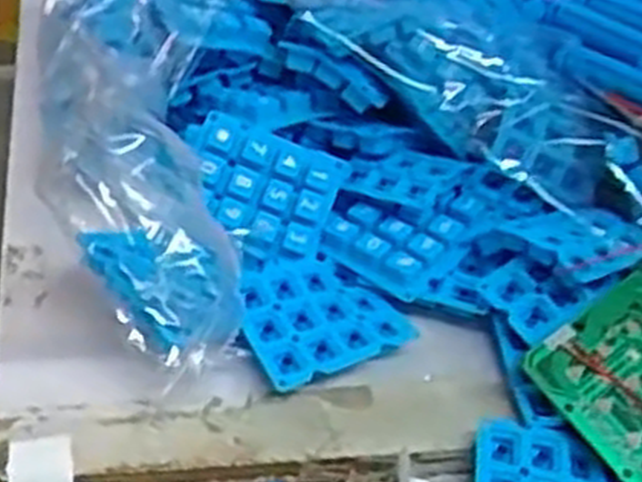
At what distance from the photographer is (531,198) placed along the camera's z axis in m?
0.43

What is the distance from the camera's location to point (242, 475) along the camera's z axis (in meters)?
0.36

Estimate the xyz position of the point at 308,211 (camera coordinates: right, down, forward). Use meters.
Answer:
(-0.005, -0.011, 0.414)

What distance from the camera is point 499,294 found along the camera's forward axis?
0.40 metres

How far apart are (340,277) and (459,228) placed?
0.164ft

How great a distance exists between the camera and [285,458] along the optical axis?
0.36 metres

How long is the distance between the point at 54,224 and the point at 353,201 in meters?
0.12

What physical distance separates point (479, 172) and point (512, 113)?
27 mm

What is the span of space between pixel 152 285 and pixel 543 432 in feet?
0.47

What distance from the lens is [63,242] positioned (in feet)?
1.37

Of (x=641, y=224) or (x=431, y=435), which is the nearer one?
(x=431, y=435)

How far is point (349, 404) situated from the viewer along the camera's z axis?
0.38 m

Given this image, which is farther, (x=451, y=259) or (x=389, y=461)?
(x=451, y=259)

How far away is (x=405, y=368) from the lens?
15.48 inches

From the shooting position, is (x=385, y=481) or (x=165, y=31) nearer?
(x=385, y=481)

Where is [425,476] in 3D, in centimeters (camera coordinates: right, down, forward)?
(3.6, 8.1, 36.7)

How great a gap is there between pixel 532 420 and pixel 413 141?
0.13 metres

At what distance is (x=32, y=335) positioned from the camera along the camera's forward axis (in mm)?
388

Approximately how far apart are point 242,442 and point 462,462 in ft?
0.25

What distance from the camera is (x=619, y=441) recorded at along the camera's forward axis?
1.179 ft

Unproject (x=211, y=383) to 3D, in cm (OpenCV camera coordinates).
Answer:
(-3.9, 5.0, 37.3)
